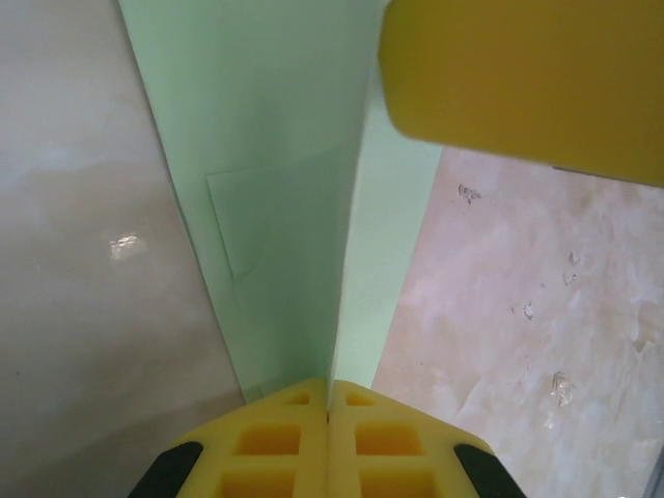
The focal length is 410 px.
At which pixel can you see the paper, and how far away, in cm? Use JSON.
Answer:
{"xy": [280, 208], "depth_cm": 9.3}

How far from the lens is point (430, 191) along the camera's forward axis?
0.412 ft

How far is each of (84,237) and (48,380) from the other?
2.4 centimetres

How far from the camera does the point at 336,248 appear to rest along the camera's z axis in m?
0.103

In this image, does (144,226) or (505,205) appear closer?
(144,226)

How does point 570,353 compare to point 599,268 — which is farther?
point 599,268

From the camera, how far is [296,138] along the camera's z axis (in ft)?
0.313

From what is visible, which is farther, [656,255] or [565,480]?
[656,255]

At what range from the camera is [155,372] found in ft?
0.253

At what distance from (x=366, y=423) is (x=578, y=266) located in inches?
6.28

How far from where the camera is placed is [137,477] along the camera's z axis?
7.4cm

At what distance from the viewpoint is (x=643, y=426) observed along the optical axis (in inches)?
8.87

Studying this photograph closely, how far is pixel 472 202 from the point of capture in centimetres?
13.9

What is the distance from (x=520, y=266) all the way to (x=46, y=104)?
15.3 centimetres

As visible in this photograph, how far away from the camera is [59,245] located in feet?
0.225

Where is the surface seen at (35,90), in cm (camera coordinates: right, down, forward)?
(-4.8, -2.7, 6.7)

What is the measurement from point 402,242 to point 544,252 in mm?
85

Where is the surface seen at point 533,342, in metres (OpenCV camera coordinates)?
(0.082, 0.035, 0.158)
